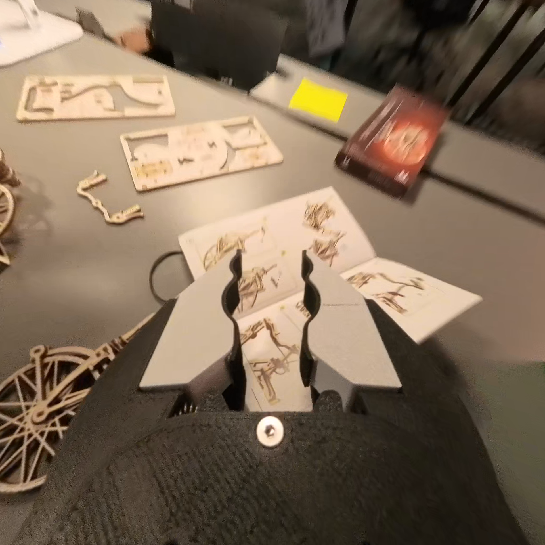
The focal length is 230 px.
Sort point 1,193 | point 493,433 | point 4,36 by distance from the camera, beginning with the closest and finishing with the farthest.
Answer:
point 493,433 < point 1,193 < point 4,36

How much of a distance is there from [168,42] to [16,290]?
49.6 cm

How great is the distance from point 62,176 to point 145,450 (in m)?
0.284

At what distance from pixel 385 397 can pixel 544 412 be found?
22.4 centimetres

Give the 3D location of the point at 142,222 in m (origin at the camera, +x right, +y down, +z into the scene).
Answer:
(-0.120, -0.046, 0.211)

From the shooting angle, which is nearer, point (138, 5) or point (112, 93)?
point (112, 93)

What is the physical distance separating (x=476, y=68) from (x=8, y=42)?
2.527m

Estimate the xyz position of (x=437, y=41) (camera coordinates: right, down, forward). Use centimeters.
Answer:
(172.1, -241.3, 238.4)

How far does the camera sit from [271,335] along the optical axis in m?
0.173

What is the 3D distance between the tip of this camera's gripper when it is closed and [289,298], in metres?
0.051

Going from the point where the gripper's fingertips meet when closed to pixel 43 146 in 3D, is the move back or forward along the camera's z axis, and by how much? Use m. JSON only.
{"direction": "forward", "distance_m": 0.086}

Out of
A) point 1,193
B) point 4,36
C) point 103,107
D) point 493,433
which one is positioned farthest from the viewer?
point 4,36

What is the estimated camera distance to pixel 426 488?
0.042m

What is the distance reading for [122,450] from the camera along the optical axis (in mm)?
50

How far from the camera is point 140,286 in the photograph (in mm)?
182

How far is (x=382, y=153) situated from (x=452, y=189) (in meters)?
0.106

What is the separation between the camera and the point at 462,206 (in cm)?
28.0

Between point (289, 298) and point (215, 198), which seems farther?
point (215, 198)

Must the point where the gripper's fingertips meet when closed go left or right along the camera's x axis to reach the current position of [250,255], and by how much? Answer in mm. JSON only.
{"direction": "left", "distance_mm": 20}

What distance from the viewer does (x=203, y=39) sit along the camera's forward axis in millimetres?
396

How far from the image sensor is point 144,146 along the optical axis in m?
0.256

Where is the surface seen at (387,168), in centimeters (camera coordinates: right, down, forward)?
(13.4, -12.1, 26.6)

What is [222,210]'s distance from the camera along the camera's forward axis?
23.0 cm

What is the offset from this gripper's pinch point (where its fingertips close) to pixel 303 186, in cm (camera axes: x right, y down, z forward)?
(3.5, -8.5, 10.8)

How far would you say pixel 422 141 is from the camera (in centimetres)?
30.5

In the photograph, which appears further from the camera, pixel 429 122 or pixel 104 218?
pixel 429 122

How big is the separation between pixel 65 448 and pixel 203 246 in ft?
0.555
